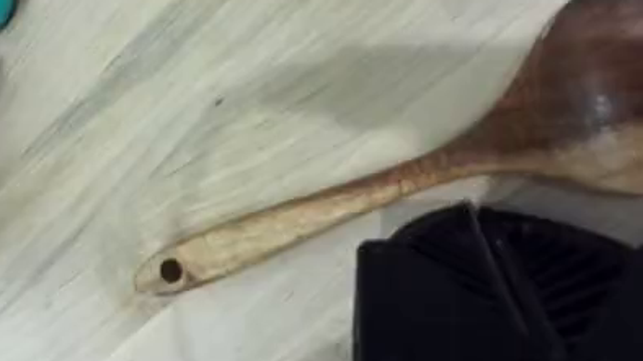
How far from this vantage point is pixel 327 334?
23.3 cm

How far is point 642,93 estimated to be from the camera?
0.591 ft

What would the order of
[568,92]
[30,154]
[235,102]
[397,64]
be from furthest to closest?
[30,154] → [235,102] → [397,64] → [568,92]

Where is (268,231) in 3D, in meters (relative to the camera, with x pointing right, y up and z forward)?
(-0.020, -0.019, 0.225)

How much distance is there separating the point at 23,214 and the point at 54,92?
0.058 metres

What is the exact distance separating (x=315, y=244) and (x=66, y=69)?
130mm

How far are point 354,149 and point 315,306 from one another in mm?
64

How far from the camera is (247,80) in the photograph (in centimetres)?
23.0

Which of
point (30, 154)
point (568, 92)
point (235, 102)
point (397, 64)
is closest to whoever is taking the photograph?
point (568, 92)

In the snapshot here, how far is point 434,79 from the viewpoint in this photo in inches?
8.21

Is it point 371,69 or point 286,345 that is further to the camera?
point 286,345

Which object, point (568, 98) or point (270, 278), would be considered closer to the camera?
point (568, 98)

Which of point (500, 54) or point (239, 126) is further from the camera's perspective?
point (239, 126)

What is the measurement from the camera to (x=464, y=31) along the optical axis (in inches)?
8.01

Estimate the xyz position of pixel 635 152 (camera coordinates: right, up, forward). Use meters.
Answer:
(0.099, 0.009, 0.184)

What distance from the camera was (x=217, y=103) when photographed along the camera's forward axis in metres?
0.235

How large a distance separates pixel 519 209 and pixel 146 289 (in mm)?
153

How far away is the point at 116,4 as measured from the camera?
243mm

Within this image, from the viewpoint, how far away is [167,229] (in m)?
0.249

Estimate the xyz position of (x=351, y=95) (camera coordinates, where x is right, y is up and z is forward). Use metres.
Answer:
(0.011, 0.031, 0.218)

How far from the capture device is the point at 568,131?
0.618 ft

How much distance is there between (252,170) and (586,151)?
122 mm
